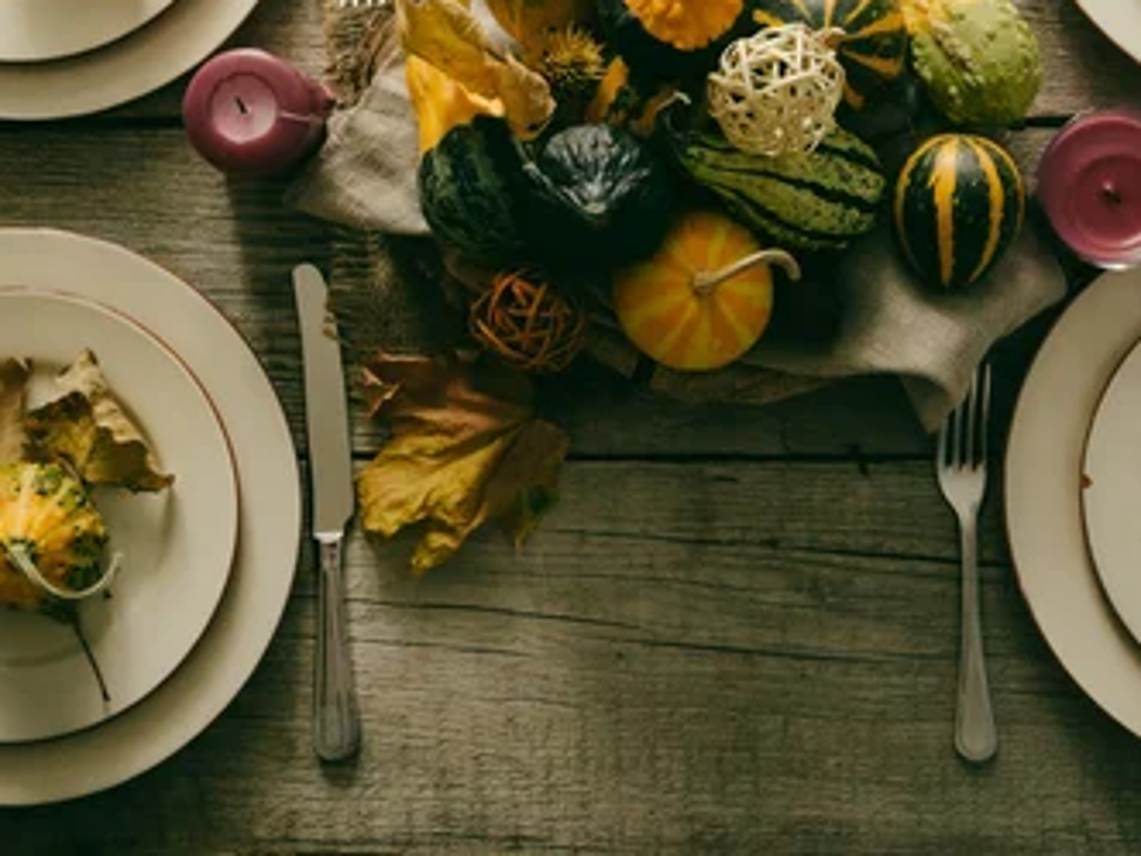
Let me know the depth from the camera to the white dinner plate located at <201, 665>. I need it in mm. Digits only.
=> 921
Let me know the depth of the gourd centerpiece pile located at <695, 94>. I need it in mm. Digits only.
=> 843
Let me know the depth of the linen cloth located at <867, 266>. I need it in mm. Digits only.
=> 875
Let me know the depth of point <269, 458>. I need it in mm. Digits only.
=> 923
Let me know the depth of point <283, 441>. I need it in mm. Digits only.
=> 923
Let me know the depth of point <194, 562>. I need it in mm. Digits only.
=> 915
